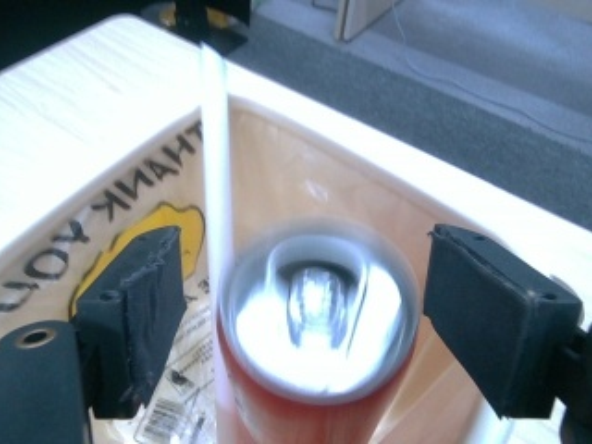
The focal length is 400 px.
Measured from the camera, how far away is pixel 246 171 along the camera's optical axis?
0.684ft

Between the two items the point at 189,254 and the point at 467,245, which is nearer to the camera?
the point at 467,245

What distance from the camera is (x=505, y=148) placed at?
4.435 feet

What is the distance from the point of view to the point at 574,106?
4.916ft

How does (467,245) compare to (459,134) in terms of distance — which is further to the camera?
(459,134)

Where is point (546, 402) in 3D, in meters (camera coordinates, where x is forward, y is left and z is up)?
(0.074, -0.044, -0.032)

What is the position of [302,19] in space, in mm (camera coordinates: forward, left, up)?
(1736, -26, 875)

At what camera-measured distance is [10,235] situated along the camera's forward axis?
129mm

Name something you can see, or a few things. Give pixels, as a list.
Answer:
- red can [311, 324]

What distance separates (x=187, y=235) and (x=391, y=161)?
0.114 meters

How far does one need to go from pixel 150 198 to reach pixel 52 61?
1.160 ft

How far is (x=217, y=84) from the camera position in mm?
176

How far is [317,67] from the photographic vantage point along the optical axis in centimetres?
154.2

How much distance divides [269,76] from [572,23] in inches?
54.88

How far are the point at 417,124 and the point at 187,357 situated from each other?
130.7cm

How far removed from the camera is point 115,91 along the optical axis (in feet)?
1.301

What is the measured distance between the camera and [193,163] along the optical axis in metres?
0.190

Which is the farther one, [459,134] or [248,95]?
[459,134]
